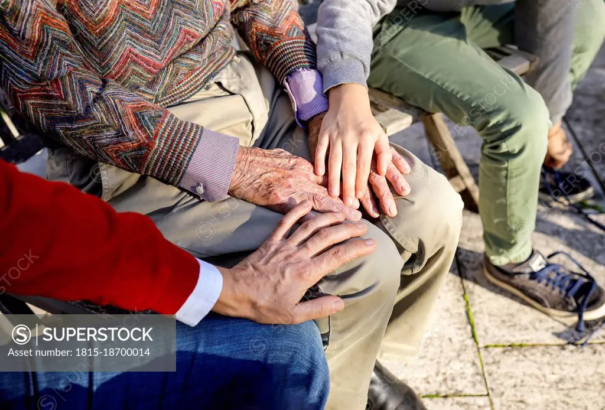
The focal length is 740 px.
- What's the camera's distance to the purple checked shirt cuff seen at (x=211, y=166)?
- 0.918 meters
- Does the wooden bench seen at (x=435, y=123) lie farther from the camera than the white shirt cuff seen at (x=201, y=295)?
- yes
- quick check: the surface at (x=322, y=256) or the surface at (x=526, y=208) closer to cam?
- the surface at (x=322, y=256)
- Give me the direct distance from the purple checked shirt cuff seen at (x=211, y=166) to the wooden bench seen at (x=435, y=123).
- 0.546 meters
